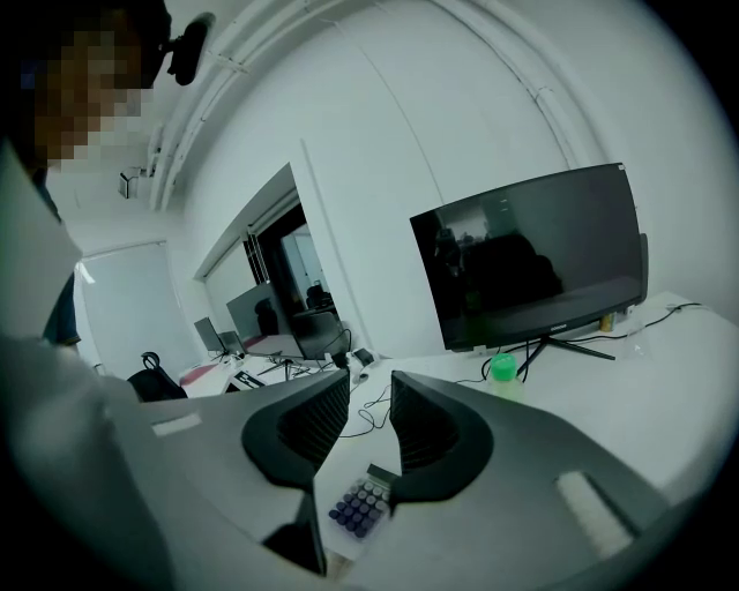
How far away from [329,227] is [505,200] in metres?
0.65

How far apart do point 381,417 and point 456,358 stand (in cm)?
31.7

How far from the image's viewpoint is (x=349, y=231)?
0.71 meters

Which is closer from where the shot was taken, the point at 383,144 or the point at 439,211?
the point at 439,211

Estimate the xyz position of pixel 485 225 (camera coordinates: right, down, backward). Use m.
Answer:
(0.257, -0.148, -0.336)

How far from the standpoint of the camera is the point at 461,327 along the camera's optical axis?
1.389 ft

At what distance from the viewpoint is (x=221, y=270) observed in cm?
150.4

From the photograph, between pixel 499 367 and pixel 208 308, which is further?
pixel 208 308

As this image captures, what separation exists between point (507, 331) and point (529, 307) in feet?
0.27

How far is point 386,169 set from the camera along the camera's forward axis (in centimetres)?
59.4

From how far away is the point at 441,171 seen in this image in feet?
1.74

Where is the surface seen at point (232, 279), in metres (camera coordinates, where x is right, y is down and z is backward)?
(-1.335, -0.117, -1.435)

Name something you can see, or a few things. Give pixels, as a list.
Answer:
- calculator (360,503)

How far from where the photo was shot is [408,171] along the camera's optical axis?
56.9 centimetres

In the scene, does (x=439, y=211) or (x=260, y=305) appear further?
(x=260, y=305)

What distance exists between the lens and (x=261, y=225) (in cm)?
114.8

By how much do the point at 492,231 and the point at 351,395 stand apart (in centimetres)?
63.3

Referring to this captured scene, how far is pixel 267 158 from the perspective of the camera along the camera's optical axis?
777 mm
